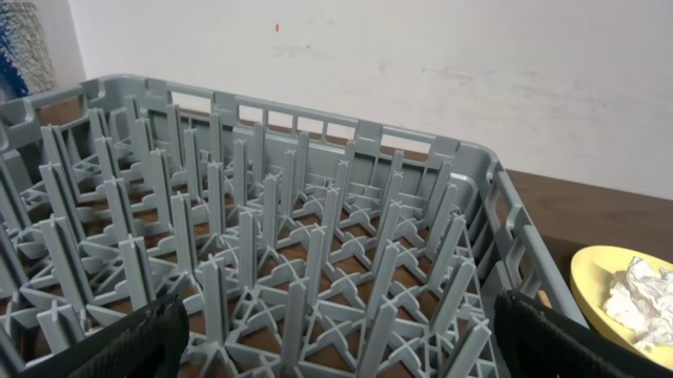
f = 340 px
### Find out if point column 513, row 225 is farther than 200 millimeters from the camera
Yes.

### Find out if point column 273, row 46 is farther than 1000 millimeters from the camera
No.

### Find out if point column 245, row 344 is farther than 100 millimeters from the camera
Yes.

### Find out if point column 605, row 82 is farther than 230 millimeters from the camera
Yes.

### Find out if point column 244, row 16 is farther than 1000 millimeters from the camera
No.

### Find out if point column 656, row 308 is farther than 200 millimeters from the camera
Yes.

